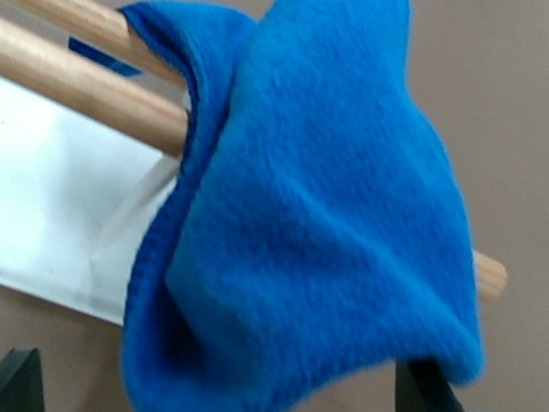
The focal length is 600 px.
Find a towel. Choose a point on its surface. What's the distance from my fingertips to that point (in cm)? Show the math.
Where the fingertips would meet: pixel (221, 357), depth ≈ 16.4 cm
Towel: pixel (304, 260), depth ≈ 12.9 cm
Forward = object depth − fingertip depth = 12.9 − 16.4 = -3.5 cm
Right of the fingertips ≈ 2.0 cm
Down from the fingertips ≈ -3.5 cm
Total distance = √(forward² + right² + down²) = √((-3.5)² + 2.0² + (-3.5)²) = 5.3 cm
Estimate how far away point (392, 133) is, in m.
0.155
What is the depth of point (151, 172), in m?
0.217
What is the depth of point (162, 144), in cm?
17.3
